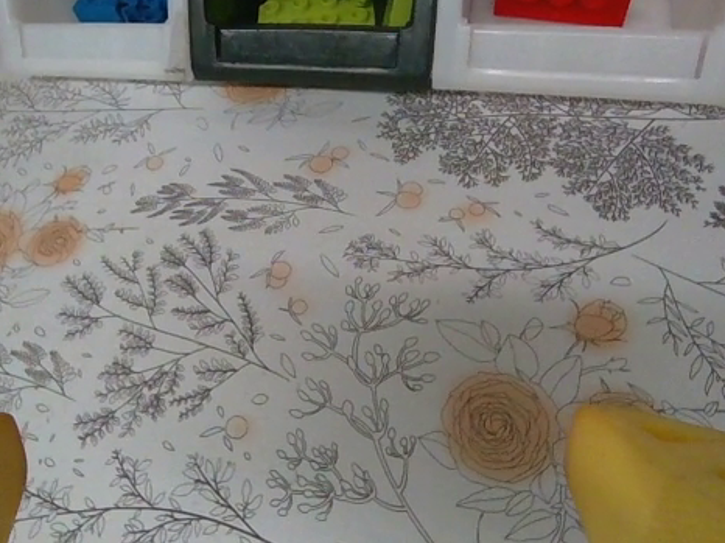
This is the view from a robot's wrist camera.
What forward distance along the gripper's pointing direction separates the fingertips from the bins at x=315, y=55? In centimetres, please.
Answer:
22.2 cm
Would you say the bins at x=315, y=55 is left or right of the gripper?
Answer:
Right
